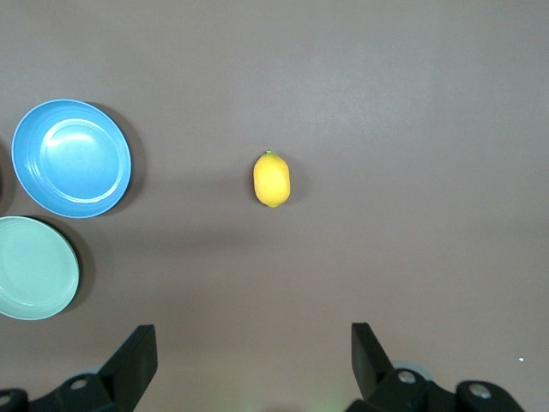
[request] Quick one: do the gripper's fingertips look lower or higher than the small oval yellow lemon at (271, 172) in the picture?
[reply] Lower.
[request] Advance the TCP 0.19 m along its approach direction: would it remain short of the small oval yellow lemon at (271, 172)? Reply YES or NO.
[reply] YES.
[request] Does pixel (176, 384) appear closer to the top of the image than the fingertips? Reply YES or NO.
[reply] NO.
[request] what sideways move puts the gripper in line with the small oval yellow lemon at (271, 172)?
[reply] 0.006 m to the right.
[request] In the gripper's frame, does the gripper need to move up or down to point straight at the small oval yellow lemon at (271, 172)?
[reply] Up.
